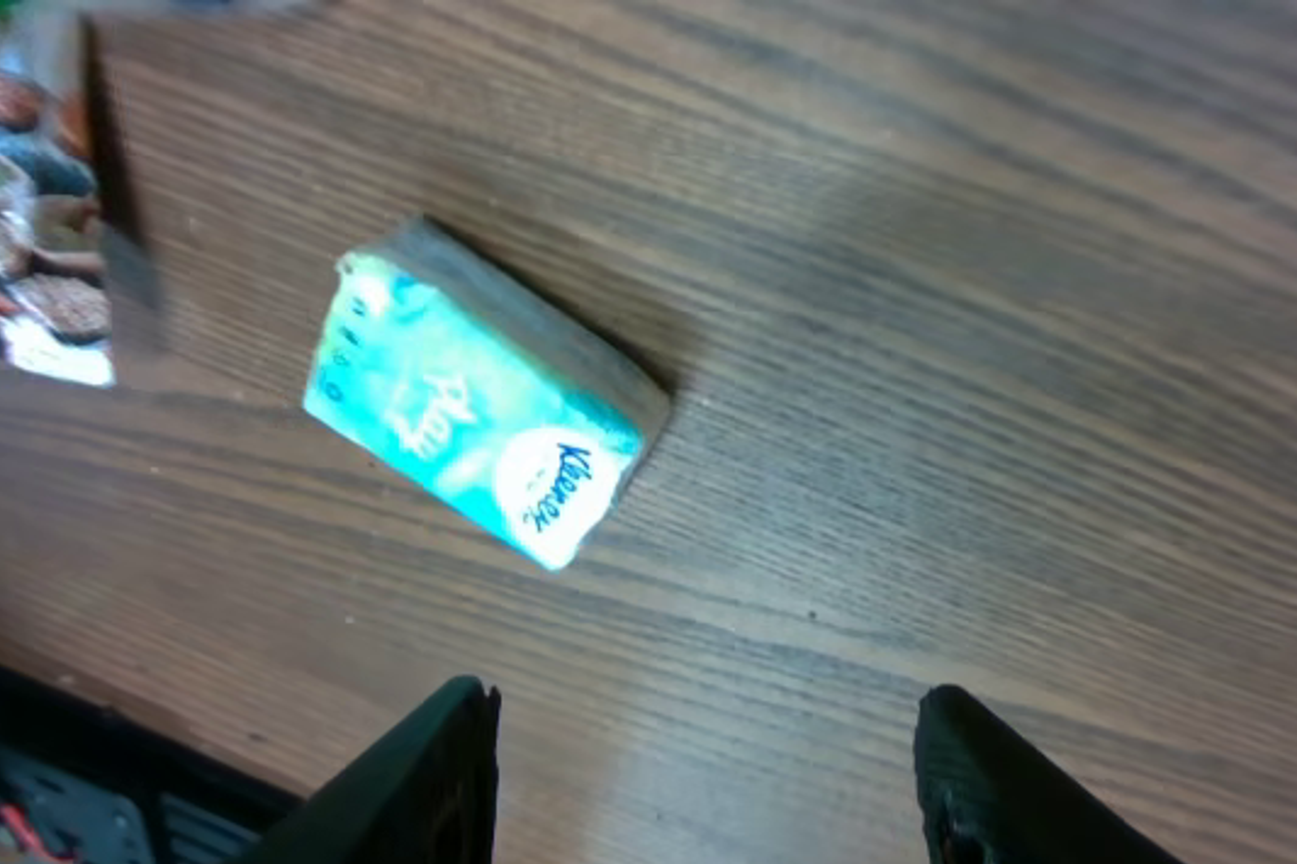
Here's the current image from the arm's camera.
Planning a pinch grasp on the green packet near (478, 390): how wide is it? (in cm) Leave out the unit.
7.2
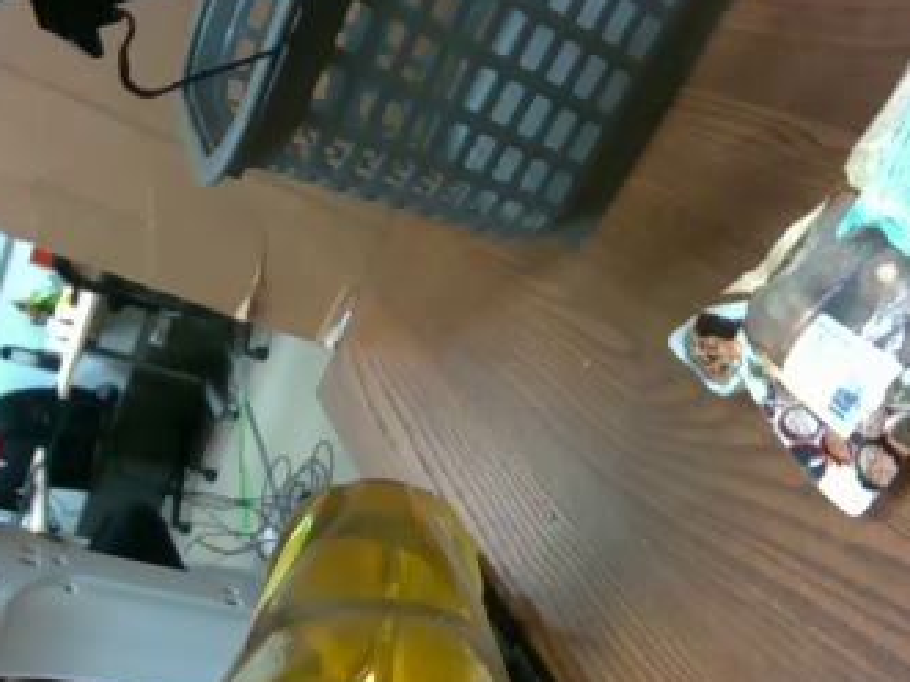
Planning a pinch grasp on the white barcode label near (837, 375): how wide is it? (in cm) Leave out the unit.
4.9
